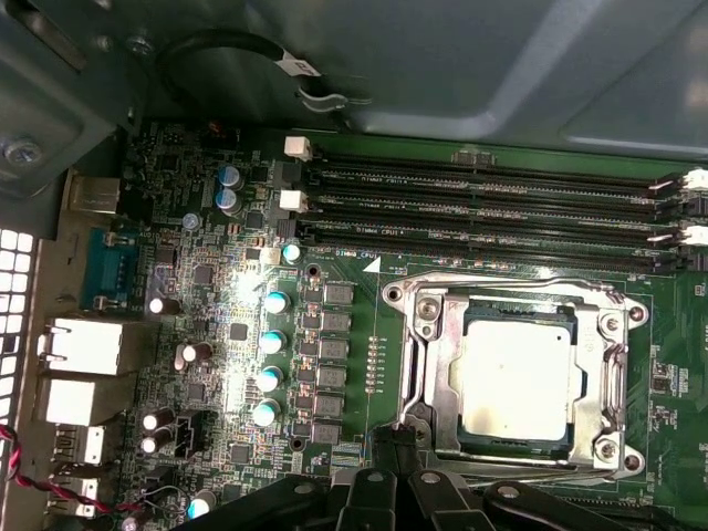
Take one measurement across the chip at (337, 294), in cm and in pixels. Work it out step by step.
True size ≈ 1.1 cm
Edges: (324, 294), (353, 294)
Apparent size = 353 − 324 = 29 px
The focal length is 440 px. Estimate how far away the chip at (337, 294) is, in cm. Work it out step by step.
Distance = focal length × true size / apparent size = 440 × 1.1 / 29 = 16.7 cm
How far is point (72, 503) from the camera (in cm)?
15.1
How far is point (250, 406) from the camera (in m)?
0.168
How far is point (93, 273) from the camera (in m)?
0.162
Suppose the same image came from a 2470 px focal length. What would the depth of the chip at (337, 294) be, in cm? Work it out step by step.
Distance = focal length × true size / apparent size = 2470 × 1.1 / 29 = 93.7 cm
